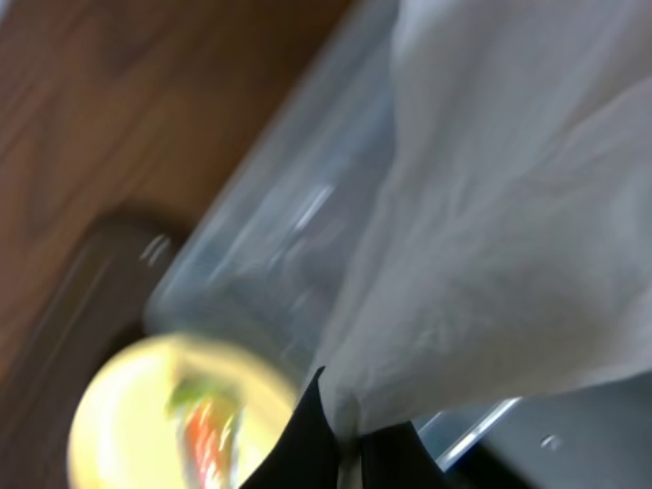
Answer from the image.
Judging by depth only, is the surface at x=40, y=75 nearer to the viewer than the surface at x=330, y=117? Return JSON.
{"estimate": false}

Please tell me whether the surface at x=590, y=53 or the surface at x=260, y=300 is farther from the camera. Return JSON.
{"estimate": "surface at x=260, y=300"}

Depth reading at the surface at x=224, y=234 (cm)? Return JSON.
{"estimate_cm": 29}

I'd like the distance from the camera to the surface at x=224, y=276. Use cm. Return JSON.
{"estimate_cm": 29}

